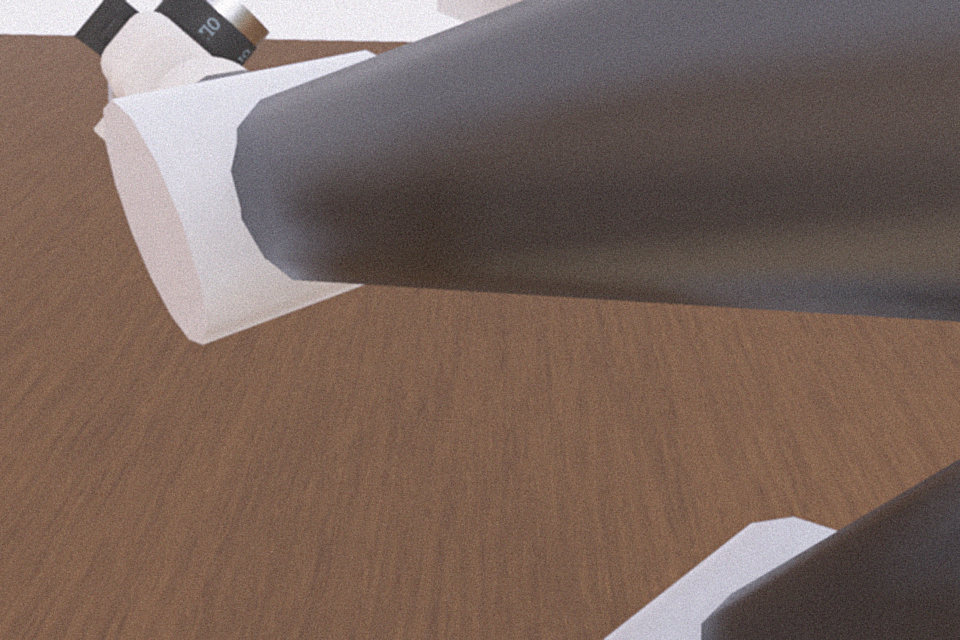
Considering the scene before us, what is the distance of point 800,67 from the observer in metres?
0.12

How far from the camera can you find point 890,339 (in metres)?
1.94

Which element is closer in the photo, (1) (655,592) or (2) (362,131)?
(2) (362,131)

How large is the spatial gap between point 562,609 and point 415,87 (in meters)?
1.24

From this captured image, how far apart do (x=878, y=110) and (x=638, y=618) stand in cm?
21.7

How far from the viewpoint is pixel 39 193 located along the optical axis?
2.57 m

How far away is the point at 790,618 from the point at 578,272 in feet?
0.36

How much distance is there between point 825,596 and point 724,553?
4.38 inches

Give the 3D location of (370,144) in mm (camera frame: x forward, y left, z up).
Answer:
(210, 30, 49)

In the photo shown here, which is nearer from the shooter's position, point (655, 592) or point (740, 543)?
point (740, 543)

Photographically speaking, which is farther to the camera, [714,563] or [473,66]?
[714,563]

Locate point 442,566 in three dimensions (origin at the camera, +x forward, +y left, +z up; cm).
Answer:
(136.2, 6.8, -44.4)

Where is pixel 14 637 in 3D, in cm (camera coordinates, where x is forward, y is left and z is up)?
(124.0, 76.4, -52.1)

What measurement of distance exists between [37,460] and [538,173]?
1.71 meters

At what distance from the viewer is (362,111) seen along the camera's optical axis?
0.22 m

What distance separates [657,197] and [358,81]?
0.400ft

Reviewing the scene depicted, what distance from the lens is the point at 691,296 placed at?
161 mm

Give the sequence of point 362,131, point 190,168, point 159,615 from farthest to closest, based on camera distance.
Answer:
1. point 159,615
2. point 190,168
3. point 362,131

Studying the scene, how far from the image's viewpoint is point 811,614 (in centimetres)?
18.9

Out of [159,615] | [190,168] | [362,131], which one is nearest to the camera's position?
[362,131]

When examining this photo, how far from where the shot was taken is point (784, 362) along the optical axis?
185.6 cm

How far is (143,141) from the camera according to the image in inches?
11.00

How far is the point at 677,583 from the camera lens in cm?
29.0
